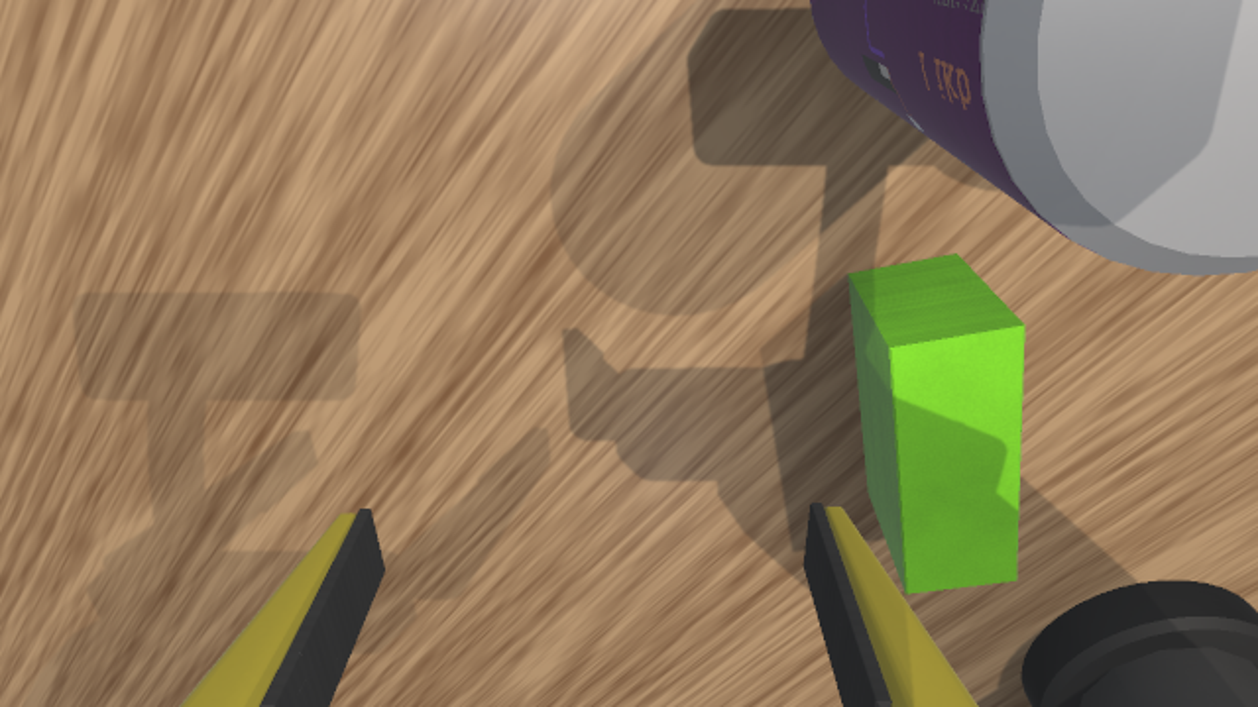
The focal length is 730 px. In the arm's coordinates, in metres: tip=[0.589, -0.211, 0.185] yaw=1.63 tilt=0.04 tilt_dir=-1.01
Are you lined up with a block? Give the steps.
Block: at (940, 419)
Going straight down, the gripper lands at: (626, 264)
Offset right in the picture: about 0.082 m
Offset up in the picture: about -0.023 m
Picture right, in the arm's axes = (cos(yaw), sin(yaw)) = (cos(1.63), sin(1.63)) = (-0.059, 0.998)
Picture up, in the arm's axes = (-sin(yaw), cos(yaw)) = (-0.998, -0.059)
Move = offset right * picture right + offset up * picture up = 0.082 * (-0.059, 0.998) + (-0.023) * (-0.998, -0.059) = (0.018, 0.083) m
New position = tip + move = (0.589, -0.211) + (0.018, 0.083) = (0.607, -0.128) m
Length of the move = sqrt(0.018^2 + 0.083^2) = 0.085 m
Lined up (within 0.02 m)? 0.085 >= 0.02, so no
